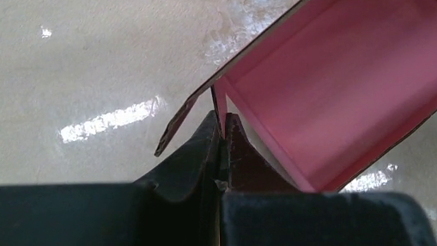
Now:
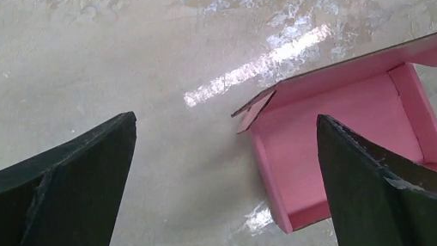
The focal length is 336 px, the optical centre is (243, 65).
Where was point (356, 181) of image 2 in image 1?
on the gripper
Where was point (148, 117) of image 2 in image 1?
[65, 77]
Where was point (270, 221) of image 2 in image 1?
hidden
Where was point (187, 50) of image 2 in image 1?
[127, 5]
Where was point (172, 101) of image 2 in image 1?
[95, 63]
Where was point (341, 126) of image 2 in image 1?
on the gripper
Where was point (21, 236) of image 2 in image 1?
on the gripper
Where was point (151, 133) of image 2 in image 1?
[64, 97]
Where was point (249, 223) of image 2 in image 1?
hidden
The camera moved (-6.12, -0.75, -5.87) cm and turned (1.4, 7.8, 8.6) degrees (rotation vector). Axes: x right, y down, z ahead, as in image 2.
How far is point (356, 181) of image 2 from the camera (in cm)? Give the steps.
Same point in image 1: it moves with the camera, so can't triangulate
Depth by eye ≈ 9.8 cm
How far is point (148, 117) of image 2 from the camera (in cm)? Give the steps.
Same point in image 1: (65, 77)
Lens distortion: small
Without the rotation = (65, 77) rotated by (-1.4, -7.8, -8.6) degrees = (6, 119)
Shift in x = 6 - 148 = -142 px
Pixels from centre = 6 - 243 = -237 px
Depth = (focal length × move right - pixels from centre × move ahead) / shift = (336 × (-6.12) - (-237) × (-5.87)) / (-142) = (-2056.32 - 1391.19) / (-142) = -3447.51 / (-142) = 24.3 cm
